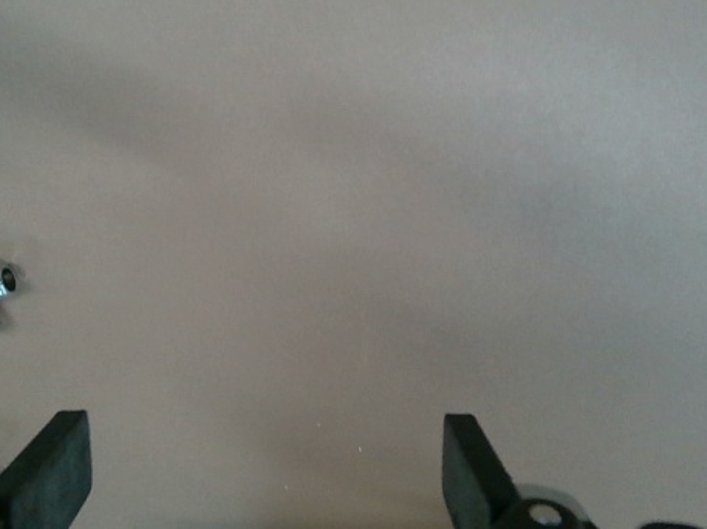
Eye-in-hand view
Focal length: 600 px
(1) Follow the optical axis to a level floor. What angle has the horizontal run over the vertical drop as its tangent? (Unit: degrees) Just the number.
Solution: 26
